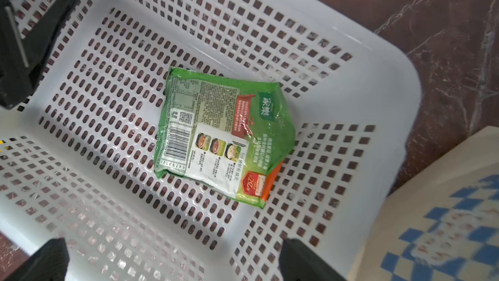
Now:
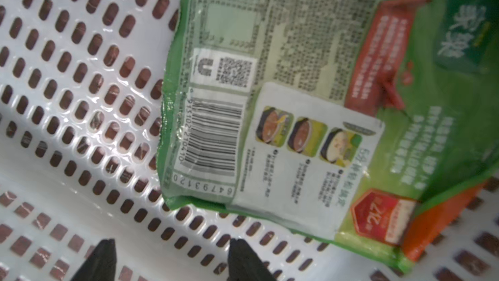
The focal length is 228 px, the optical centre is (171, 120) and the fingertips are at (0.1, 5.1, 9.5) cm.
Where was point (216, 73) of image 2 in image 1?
[179, 117]
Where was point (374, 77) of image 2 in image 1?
[241, 122]
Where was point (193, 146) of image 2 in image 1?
[169, 147]
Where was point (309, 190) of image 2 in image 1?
[221, 171]
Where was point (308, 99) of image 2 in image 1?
[216, 130]
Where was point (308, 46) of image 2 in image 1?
[214, 110]
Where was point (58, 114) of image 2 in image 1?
[106, 143]
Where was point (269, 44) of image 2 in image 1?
[199, 108]
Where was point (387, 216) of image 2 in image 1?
[255, 183]
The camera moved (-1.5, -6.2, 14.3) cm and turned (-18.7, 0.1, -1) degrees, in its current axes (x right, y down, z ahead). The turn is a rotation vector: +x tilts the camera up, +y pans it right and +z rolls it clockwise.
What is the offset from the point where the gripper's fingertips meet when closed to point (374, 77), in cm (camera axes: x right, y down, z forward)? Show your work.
Same point in image 1: (241, 122)
Lens distortion: small
Corrected for the turn = (241, 122) rotated by (18.7, -0.1, 1) degrees = (245, 46)
Shift in x = 245 - 374 = -129 px
Pixels from centre = 245 - 171 = 74 px
Depth = (focal length * move right - pixels from centre * move ahead) / shift = (228 * (-1.5) - 74 * 14.3) / (-129) = (-342 - 1058.2) / (-129) = -1400.2 / (-129) = 10.9 cm
Right of the camera ~ 9.7 cm
Down from the camera ~ -1.9 cm
Offset = (right, down, depth) - fingertips = (9.7, -1.9, 10.9) - (0.1, 5.1, 9.5) = (9.6, -7.0, 1.4) cm
Between the fingers? no
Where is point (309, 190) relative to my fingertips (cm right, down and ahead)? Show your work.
Same point in image 1: (221, 171)
Lens distortion: small
Corrected for the turn = (221, 171) rotated by (18.7, -0.1, 1) degrees = (219, 97)
Shift in y = 97 - 190 = -93 px
Pixels from centre = 97 - 120 = -23 px
Depth = (focal length * move down - pixels from centre * move ahead) / shift = (228 * (-6.2) - (-23) * 14.3) / (-93) = (-1413.6 - (-328.9)) / (-93) = -1084.7 / (-93) = 11.7 cm
Right of the camera ~ 7.1 cm
Down from the camera ~ 3.3 cm
Offset = (right, down, depth) - fingertips = (7.1, 3.3, 11.7) - (0.1, 5.1, 9.5) = (7.0, -1.8, 2.2) cm
Between the fingers? no
